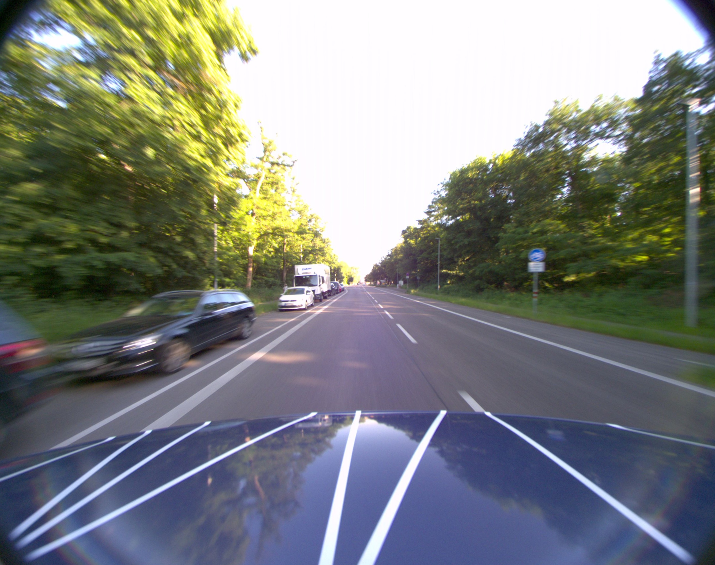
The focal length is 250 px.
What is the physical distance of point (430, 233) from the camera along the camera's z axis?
4484cm

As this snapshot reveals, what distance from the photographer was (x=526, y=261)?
2154 centimetres

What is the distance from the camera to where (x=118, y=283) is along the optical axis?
395 inches

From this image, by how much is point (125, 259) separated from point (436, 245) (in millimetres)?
42041

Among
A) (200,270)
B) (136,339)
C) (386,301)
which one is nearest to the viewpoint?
(136,339)

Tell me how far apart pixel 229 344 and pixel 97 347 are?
136 inches

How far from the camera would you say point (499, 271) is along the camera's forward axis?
23.4 meters

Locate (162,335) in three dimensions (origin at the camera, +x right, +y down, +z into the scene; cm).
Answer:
(-352, 91, 450)

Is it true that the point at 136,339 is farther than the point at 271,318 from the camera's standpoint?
No

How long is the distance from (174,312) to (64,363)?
6.03 feet

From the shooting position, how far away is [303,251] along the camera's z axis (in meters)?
42.0

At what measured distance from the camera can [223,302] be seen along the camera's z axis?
6.58 meters

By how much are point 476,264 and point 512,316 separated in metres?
17.9

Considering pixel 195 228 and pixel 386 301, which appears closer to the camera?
pixel 195 228

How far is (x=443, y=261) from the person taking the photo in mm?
45373

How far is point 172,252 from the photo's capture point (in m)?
11.9

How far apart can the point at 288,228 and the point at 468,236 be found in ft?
66.8

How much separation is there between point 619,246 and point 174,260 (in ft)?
88.4

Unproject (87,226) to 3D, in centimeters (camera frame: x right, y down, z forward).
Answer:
(-977, -210, 902)

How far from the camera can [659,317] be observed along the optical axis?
10.7m

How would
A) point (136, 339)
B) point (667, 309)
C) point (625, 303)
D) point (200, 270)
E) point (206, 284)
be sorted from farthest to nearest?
point (206, 284), point (200, 270), point (625, 303), point (667, 309), point (136, 339)

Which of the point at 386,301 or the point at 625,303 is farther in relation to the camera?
the point at 386,301

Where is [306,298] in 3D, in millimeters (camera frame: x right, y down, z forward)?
(-3244, 779, 15369)
